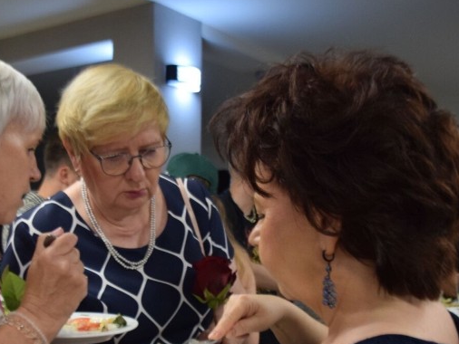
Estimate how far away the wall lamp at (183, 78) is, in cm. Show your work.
Edges: (165, 78), (201, 78)
Physical size ≈ 32.0 cm
Size in the image = 201 - 165 = 36 px
Focal length ≈ 640 px
Depth = focal length · physical size / size in the image = 640 · 32.0 / 36 = 568.9 cm
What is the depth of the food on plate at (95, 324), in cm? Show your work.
Edges: (67, 322), (127, 323)
Physical size ≈ 12.3 cm
Size in the image = √((127 - 67)² + (323 - 322)²) = 60 px
Depth = focal length · physical size / size in the image = 640 · 12.3 / 60 = 131.2 cm
